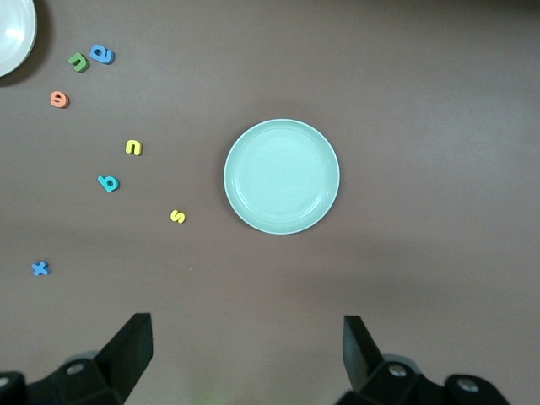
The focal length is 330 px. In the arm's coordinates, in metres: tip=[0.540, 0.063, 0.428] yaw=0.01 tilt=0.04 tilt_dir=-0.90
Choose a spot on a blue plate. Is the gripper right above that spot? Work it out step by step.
Blue plate: at (282, 166)
Going straight down, the gripper lands at: (257, 201)
Error right in the image ≈ 0.044 m
Error up in the image ≈ 0.062 m
Image right, in the arm's axes = (cos(yaw), sin(yaw)) = (cos(0.01), sin(0.01)) = (1.000, 0.010)
Image up, in the arm's axes = (-sin(yaw), cos(yaw)) = (-0.010, 1.000)
Move = error right × image right + error up × image up = 0.044 × (1.000, 0.010) + 0.062 × (-0.010, 1.000) = (0.043, 0.062) m
New position = tip + move = (0.540, 0.063) + (0.043, 0.062) = (0.583, 0.125) m
Distance to move = √(0.043² + 0.062²) = 0.075 m
Lined up (within 0.02 m)? 0.075 ≥ 0.02, so no
